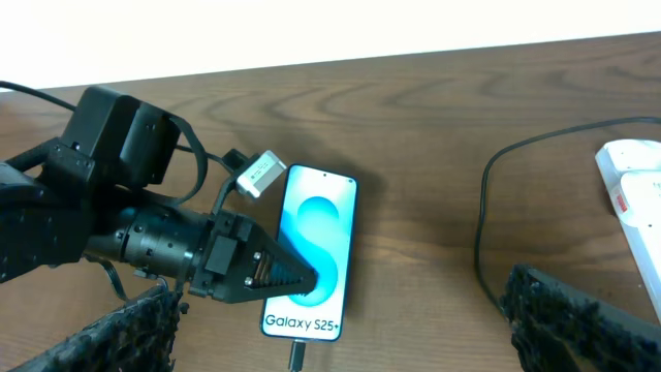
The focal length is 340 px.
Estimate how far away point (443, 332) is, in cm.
33.8
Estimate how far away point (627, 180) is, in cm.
32.7
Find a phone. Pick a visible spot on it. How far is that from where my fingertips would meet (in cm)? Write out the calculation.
Where the fingertips would meet: at (326, 307), depth ~ 9.5 cm
Phone: at (302, 316), depth ~ 30.1 cm
Forward = object depth - fingertip depth = 30.1 - 9.5 = 20.6 cm
Right of the fingertips ~ -2.3 cm
Down from the fingertips ~ 8.4 cm
Distance = sqrt(forward**2 + right**2 + down**2) = sqrt(20.6**2 + (-2.3)**2 + 8.4**2) = 22.4 cm
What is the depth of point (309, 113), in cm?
53.4
